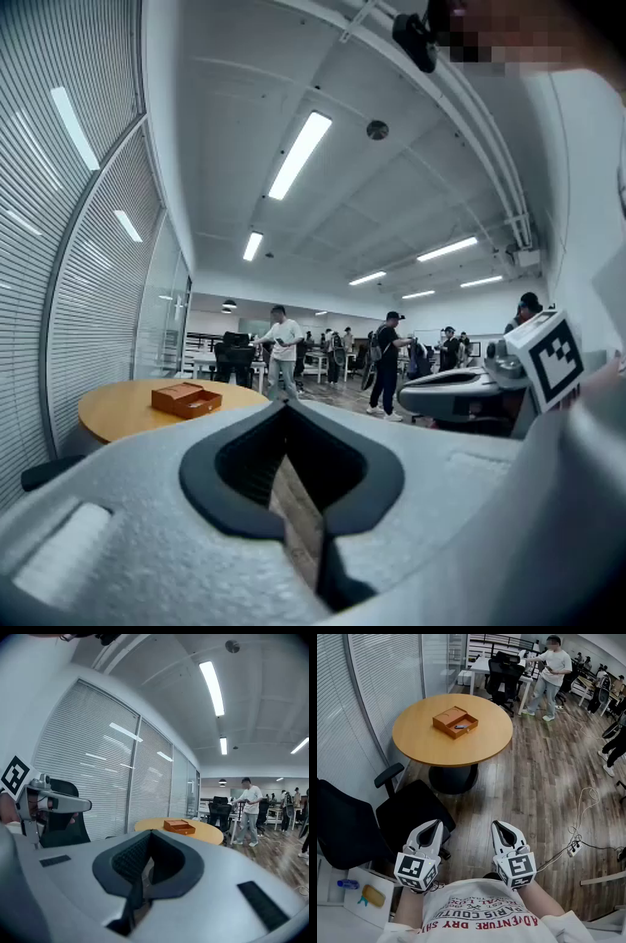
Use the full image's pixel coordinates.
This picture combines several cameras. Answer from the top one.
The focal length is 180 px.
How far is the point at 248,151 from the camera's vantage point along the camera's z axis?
6.690 feet

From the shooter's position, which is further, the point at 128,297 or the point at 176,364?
the point at 176,364

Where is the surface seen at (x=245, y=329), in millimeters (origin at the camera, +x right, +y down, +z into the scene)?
(-2307, 582, 6132)

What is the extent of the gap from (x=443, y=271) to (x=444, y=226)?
2.458m

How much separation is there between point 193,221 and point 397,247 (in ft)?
16.003

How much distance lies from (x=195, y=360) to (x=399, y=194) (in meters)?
4.210

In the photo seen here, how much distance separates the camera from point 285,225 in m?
3.981

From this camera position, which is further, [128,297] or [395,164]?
[395,164]

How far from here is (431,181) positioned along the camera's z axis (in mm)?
2466

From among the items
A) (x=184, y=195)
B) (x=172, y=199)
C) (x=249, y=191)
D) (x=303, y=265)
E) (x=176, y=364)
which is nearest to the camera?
(x=172, y=199)

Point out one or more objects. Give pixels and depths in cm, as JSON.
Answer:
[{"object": "box", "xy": [184, 399], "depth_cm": 71.6}]

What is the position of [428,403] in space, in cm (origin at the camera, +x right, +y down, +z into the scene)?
(10.8, 8.2, 15.0)

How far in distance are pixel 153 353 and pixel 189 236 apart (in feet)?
7.462

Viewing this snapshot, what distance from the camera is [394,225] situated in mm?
3810

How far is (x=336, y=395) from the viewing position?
3.812 meters

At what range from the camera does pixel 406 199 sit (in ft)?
9.822

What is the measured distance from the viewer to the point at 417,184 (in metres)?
2.603

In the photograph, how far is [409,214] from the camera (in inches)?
133.19
